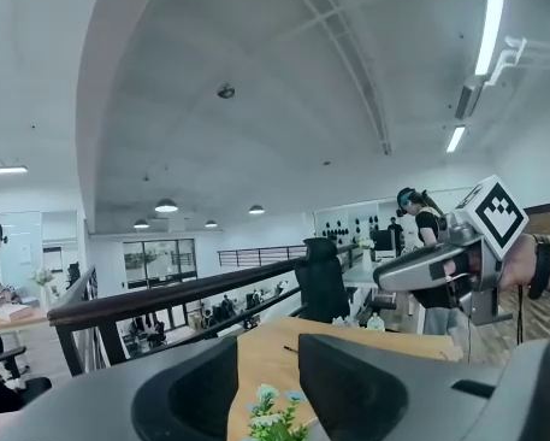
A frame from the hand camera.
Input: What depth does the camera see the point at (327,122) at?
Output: About 3722 mm from the camera.
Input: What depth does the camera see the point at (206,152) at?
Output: About 4338 mm from the camera.
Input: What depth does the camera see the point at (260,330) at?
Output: About 722 mm from the camera.
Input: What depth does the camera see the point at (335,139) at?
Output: About 4407 mm from the camera.
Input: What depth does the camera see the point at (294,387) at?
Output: About 361 mm from the camera.
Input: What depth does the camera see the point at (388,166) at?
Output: About 4986 mm from the camera.
